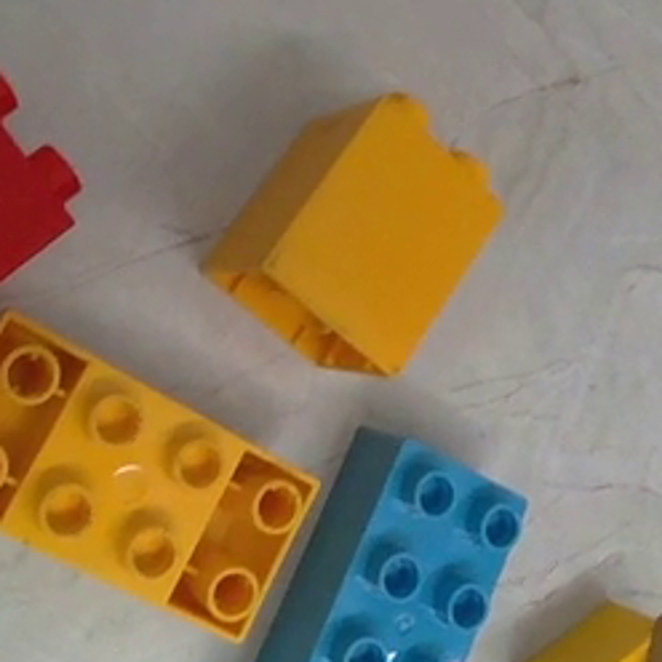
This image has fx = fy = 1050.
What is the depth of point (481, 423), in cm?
22.4
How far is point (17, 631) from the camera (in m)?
0.183
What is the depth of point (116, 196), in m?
0.192
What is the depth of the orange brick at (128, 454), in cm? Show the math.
Physical size ~ 3.1 cm
Opposite edges: (73, 566), (160, 392)
Apparent size = sqrt((160 - 73)**2 + (566 - 392)**2) = 195 px
Depth = focal length * physical size / apparent size = 1050 * 3.1 / 195 = 16.7 cm
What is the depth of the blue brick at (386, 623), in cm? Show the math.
Physical size ~ 3.7 cm
Opposite edges: (288, 582), (468, 657)
Apparent size = sqrt((468 - 288)**2 + (657 - 582)**2) = 195 px
Depth = focal length * physical size / apparent size = 1050 * 3.7 / 195 = 19.9 cm
